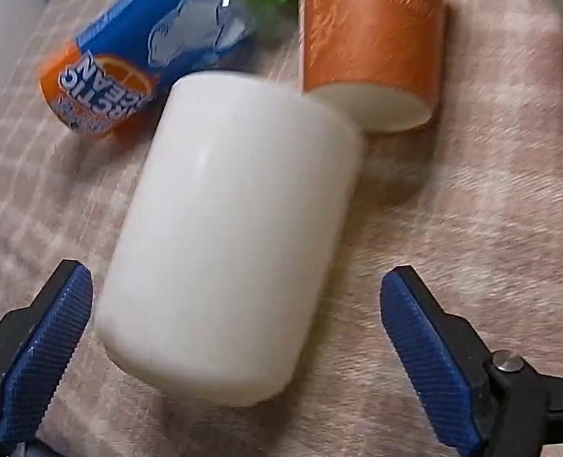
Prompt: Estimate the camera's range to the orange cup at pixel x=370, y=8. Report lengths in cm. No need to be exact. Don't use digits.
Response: Thirteen centimetres

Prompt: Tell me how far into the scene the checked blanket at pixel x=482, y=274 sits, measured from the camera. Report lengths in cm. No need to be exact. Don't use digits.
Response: Fourteen centimetres

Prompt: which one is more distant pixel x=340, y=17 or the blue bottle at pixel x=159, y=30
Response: The blue bottle at pixel x=159, y=30

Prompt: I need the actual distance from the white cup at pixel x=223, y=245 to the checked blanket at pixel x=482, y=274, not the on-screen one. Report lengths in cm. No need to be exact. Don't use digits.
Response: Eight centimetres

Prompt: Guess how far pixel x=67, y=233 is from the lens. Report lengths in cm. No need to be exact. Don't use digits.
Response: Twenty-four centimetres

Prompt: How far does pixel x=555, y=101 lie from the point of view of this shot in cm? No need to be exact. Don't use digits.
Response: Fourteen centimetres

